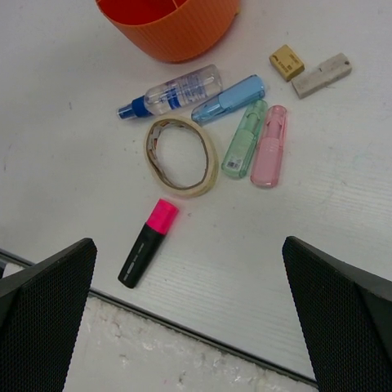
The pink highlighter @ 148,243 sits 0.21 metres from the gripper's fingertips.
